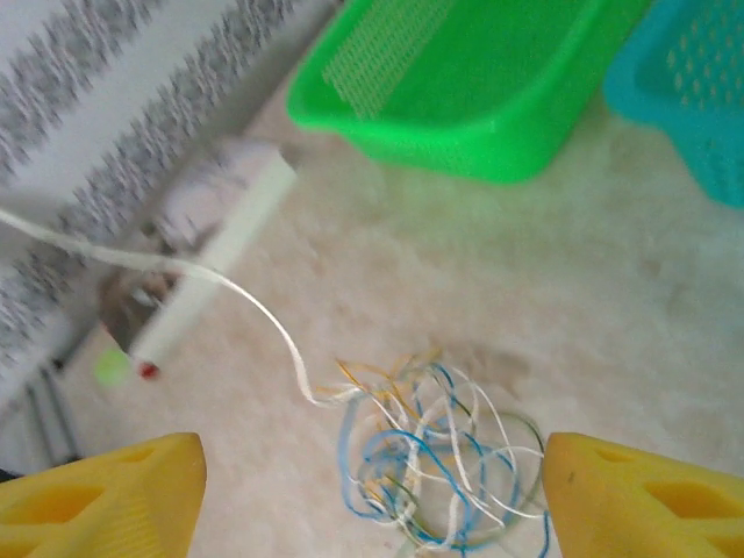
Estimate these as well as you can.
To move the teal basket at [675, 78] away from the middle of the image, do I slide it right or left? -> right
Which edge of the photo, left or right, is the teal basket at [675, 78] nearer to? -> right
